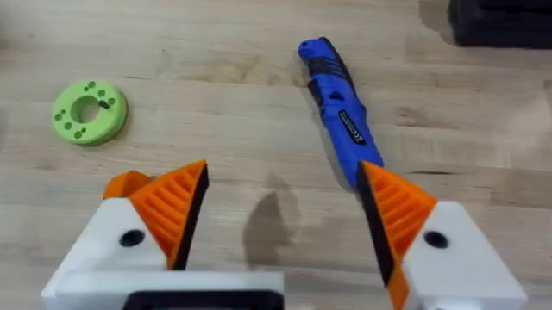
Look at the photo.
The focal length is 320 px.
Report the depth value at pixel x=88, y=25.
About 0.458 m.

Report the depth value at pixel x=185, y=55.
About 0.441 m.

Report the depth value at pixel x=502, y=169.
About 0.388 m.

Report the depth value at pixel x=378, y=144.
About 0.401 m.

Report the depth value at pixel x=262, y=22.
About 0.451 m.

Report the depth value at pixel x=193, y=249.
About 0.374 m.

